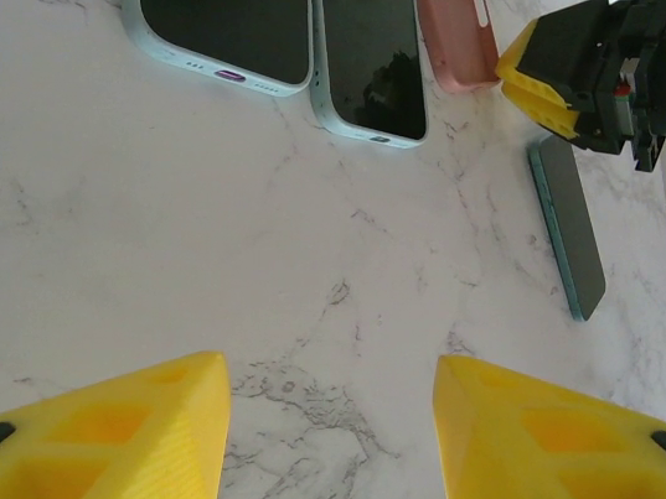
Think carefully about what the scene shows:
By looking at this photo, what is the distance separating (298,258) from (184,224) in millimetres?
49

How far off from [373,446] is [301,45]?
0.550ft

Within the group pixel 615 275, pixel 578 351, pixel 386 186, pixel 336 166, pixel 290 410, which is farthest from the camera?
pixel 615 275

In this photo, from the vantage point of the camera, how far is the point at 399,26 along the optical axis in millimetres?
241

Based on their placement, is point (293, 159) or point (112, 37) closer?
point (112, 37)

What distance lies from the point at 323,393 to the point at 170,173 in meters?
0.100

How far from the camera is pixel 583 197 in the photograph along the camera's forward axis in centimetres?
40.3

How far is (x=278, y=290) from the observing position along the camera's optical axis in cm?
18.1

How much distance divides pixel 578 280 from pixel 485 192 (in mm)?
132

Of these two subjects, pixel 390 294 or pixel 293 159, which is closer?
pixel 293 159

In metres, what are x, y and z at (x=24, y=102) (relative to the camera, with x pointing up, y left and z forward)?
(0.040, 0.083, 0.127)

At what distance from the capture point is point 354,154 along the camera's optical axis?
22.0 centimetres

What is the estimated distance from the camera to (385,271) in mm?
226

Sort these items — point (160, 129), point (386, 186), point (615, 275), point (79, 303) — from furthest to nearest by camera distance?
point (615, 275) > point (386, 186) > point (160, 129) > point (79, 303)

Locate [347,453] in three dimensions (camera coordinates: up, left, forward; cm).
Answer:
(-8.1, -0.6, 19.6)

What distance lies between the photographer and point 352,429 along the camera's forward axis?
200mm

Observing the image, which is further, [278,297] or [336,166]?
[336,166]

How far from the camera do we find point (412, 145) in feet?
0.789

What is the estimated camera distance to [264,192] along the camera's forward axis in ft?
0.596

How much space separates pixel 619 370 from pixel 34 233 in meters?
0.477

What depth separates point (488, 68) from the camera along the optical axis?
1.060 ft

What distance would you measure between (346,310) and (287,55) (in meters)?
0.105

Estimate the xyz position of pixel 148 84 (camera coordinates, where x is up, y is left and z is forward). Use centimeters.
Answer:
(5.3, 6.0, 15.3)
